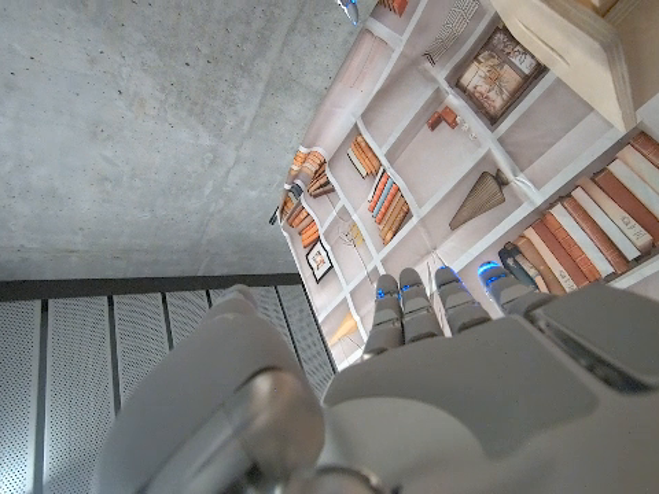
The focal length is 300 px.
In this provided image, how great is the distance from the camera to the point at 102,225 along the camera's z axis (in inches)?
45.42

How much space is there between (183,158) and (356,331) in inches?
31.15

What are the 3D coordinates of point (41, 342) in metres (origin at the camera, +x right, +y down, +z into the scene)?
(-1.017, 0.315, 1.120)

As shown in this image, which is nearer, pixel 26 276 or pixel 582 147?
pixel 582 147

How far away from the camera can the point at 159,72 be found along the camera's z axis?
2.812ft

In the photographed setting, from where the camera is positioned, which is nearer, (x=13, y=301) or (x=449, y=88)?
(x=449, y=88)

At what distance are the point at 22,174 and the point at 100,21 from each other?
0.483 meters

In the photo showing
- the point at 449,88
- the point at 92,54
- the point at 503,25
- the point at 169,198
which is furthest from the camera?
the point at 169,198

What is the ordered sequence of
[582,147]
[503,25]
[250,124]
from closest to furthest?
[582,147] < [503,25] < [250,124]

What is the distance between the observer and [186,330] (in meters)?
1.426

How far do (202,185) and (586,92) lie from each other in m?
1.177

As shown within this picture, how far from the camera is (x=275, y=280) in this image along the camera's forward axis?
185.1 centimetres

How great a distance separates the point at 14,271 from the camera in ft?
3.793

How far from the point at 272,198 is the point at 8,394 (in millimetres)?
1054

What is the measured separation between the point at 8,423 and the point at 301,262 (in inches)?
38.79

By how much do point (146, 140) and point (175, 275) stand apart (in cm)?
73.3

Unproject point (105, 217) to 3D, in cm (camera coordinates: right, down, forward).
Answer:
(-79.8, -9.3, 113.5)

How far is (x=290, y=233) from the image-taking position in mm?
1099

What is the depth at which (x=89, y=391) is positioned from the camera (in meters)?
1.112

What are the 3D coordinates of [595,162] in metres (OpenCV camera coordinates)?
(0.407, -0.118, 0.450)

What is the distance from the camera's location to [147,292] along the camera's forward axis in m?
1.439

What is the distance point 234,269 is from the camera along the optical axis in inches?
66.52

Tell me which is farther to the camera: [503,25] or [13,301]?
[13,301]
